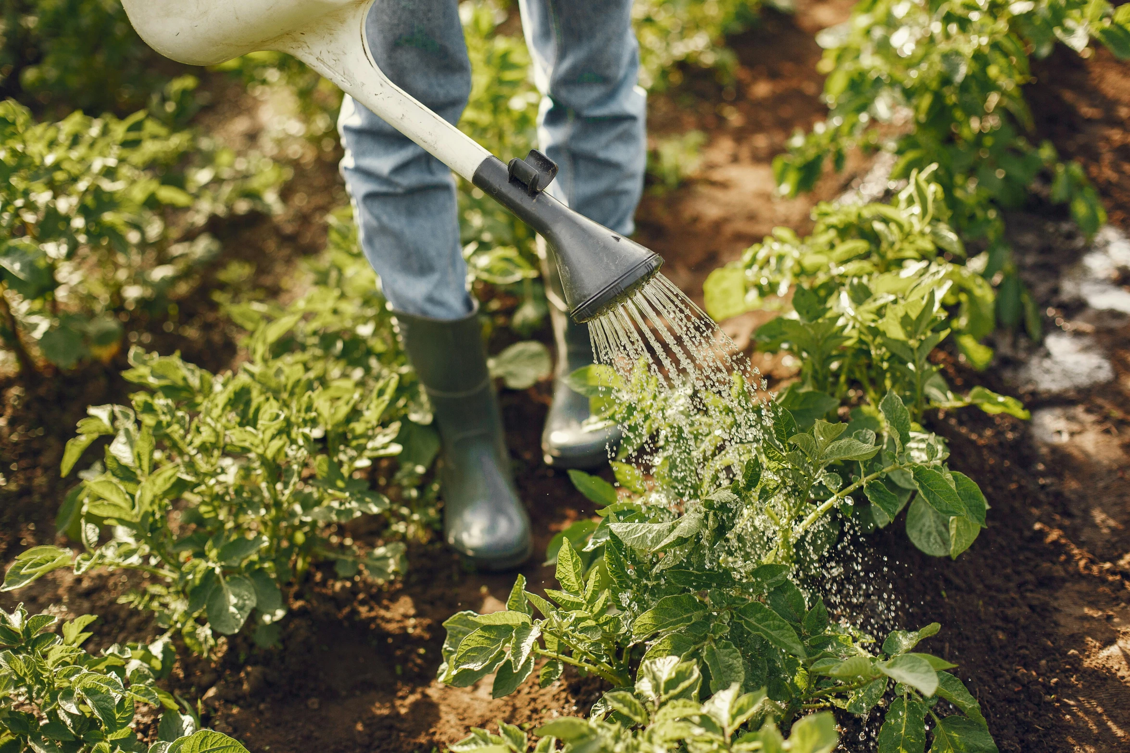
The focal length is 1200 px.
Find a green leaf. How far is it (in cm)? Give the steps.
Pixel: (771, 627)
Edges: (741, 606), (804, 651)
Size in pixels = √((804 - 741)² + (651 - 606)²) = 77 px
Actual size ≈ 7.0 cm
Distance = focal length × actual size / size in pixels = 1200 × 7.0 / 77 = 109.1 cm
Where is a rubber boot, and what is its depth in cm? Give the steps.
Pixel: (468, 441)
Edges: (436, 320), (502, 568)
Size in pixels = √((502 - 436)² + (568 - 320)²) = 257 px
Actual size ≈ 31.9 cm
Distance = focal length × actual size / size in pixels = 1200 × 31.9 / 257 = 148.9 cm
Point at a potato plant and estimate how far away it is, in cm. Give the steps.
Pixel: (770, 477)
Edges: (573, 474), (983, 498)
Size in pixels = √((983 - 573)² + (498 - 474)²) = 411 px
Actual size ≈ 41.4 cm
Distance = focal length × actual size / size in pixels = 1200 × 41.4 / 411 = 120.9 cm
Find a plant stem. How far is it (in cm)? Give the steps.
Pixel: (841, 496)
Edges: (798, 530), (898, 463)
Size in pixels = √((898 - 798)² + (530 - 463)²) = 120 px
Actual size ≈ 11.9 cm
Distance = focal length × actual size / size in pixels = 1200 × 11.9 / 120 = 119.0 cm
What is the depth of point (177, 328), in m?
1.911
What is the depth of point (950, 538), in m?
1.201
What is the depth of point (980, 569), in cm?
136.0
